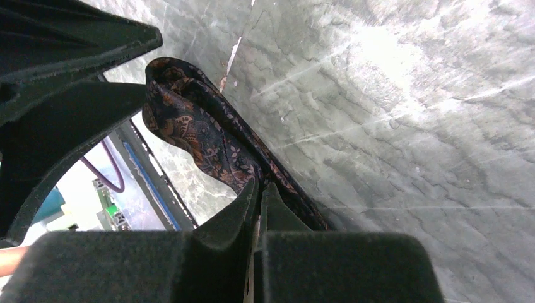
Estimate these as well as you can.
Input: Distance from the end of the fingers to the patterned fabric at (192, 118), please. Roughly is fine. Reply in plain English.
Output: roughly 0.05m
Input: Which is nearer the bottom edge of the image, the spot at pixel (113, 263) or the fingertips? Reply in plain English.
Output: The spot at pixel (113, 263) is nearer the bottom of the image than the fingertips.
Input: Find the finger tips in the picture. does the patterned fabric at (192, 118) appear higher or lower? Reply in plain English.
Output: The patterned fabric at (192, 118) is higher in the picture.
